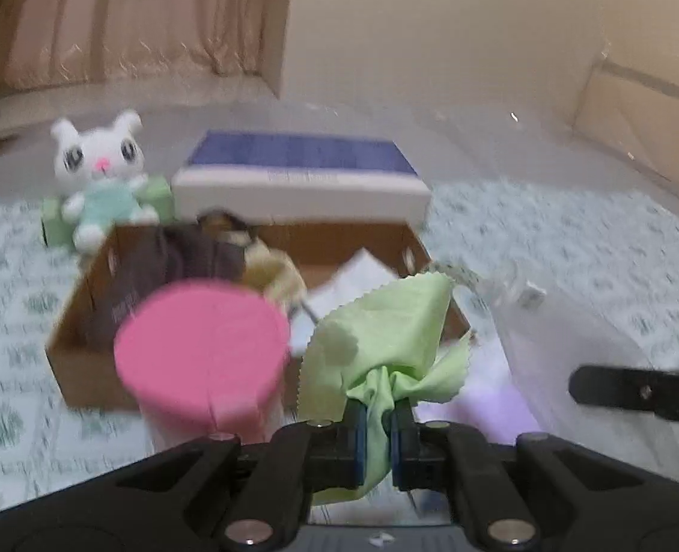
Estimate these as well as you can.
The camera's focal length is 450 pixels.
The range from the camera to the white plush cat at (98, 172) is 0.479 m.
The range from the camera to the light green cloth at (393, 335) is 0.153 m.
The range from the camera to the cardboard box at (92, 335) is 0.317 m.
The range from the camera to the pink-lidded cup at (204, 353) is 0.209 m.
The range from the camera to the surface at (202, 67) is 1.856 m.
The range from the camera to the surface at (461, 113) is 1.387 m.
